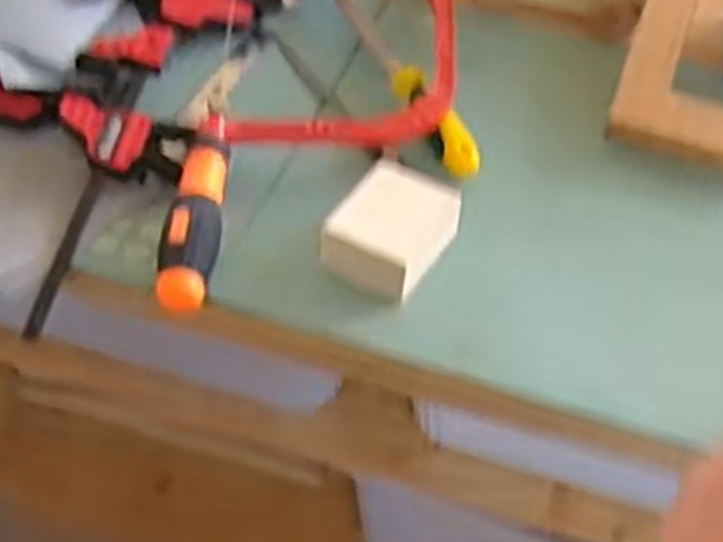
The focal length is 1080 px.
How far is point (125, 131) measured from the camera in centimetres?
61.6

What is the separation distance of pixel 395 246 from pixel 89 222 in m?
0.170

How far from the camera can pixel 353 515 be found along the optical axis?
3.324 feet

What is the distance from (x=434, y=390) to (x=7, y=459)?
66.5 centimetres

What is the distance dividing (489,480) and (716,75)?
0.334 m

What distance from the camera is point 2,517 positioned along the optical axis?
3.489 feet

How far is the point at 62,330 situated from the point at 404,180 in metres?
0.193

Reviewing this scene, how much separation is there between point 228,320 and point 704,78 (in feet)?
1.199

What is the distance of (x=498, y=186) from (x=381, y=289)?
110 mm

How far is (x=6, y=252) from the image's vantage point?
1.939 feet

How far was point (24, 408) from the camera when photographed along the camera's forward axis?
1.077m

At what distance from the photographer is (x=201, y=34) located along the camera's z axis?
0.691 meters

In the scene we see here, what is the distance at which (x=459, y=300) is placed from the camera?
22.10 inches

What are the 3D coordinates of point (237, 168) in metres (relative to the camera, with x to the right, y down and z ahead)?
(-0.070, -0.058, 0.620)

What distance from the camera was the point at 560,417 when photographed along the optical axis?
523 millimetres

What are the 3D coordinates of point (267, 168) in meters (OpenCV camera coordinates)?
(-0.053, -0.059, 0.624)

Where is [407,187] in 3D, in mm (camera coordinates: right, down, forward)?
(25, -44, 571)

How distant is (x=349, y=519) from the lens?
101.0 cm

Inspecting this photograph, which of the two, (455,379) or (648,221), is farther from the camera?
(648,221)
